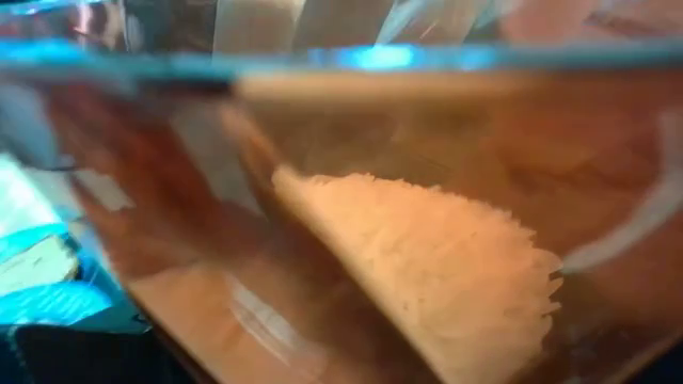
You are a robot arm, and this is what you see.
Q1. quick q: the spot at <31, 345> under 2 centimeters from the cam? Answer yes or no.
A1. no

